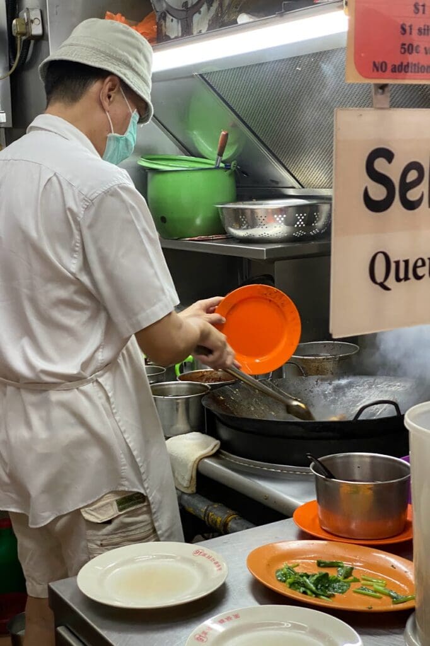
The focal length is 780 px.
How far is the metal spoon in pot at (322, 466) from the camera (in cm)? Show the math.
Endpoints: (307, 453), (333, 479)
Actual size ~ 6.8 cm
Apparent size = sqrt((333 - 307)**2 + (479 - 453)**2) = 37 px
Depth = focal length * actual size / apparent size = 780 * 6.8 / 37 = 143.4 cm
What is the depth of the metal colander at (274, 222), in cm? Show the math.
Endpoints: (220, 220), (330, 220)
Actual size ~ 34.9 cm
Apparent size = 330 - 220 = 110 px
Depth = focal length * actual size / apparent size = 780 * 34.9 / 110 = 247.5 cm
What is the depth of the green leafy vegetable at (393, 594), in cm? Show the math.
Endpoints: (373, 588), (413, 600)
Actual size ~ 6.3 cm
Apparent size = sqrt((413 - 373)**2 + (600 - 588)**2) = 42 px
Depth = focal length * actual size / apparent size = 780 * 6.3 / 42 = 117.0 cm
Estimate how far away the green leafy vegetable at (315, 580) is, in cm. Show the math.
Endpoints: (277, 581), (354, 579)
Actual size ~ 11.8 cm
Apparent size = sqrt((354 - 277)**2 + (581 - 579)**2) = 77 px
Depth = focal length * actual size / apparent size = 780 * 11.8 / 77 = 119.5 cm
